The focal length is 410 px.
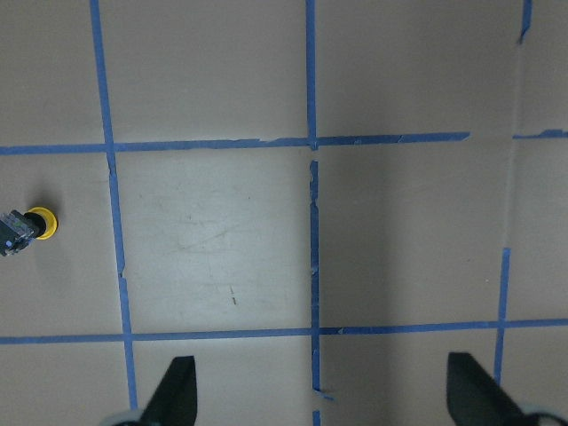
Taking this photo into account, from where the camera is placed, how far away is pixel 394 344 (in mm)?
536

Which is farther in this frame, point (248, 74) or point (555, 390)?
point (555, 390)

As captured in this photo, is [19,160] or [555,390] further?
[555,390]

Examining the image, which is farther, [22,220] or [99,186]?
[99,186]

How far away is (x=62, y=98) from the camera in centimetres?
47.4

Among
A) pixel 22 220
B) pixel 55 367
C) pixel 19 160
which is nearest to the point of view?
pixel 22 220

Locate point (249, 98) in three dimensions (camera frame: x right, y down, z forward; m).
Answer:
(-0.043, -0.135, 0.479)

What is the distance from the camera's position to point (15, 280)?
510 millimetres

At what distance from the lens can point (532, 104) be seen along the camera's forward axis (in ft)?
1.601

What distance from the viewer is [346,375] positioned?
54.2cm

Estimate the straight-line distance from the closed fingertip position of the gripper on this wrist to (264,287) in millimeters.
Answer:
362

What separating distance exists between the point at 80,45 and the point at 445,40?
41.6 cm

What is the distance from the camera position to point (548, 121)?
492 millimetres

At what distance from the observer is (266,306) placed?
1.715 feet

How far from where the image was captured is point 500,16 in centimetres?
47.0

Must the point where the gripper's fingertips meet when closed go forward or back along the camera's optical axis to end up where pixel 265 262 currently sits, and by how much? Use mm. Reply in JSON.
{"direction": "forward", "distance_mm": 353}

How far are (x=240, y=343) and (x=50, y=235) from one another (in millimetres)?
267

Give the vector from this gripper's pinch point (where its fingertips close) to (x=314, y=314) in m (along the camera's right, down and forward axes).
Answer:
(0.024, 0.070, 0.366)

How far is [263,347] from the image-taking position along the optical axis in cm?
53.2

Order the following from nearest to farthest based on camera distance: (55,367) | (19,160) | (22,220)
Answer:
(22,220) → (19,160) → (55,367)

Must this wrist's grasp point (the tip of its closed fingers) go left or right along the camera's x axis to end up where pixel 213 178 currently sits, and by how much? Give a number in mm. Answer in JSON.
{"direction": "left", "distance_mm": 100}

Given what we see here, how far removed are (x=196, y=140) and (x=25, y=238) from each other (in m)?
0.211

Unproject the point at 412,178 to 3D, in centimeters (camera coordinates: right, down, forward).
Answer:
(15.3, -4.4, 50.0)

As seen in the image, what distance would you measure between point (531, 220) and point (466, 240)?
0.084m

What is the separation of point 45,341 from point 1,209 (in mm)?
174

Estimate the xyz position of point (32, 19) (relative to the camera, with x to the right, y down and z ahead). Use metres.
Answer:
(-0.285, -0.218, 0.459)

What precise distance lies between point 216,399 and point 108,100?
0.399 metres
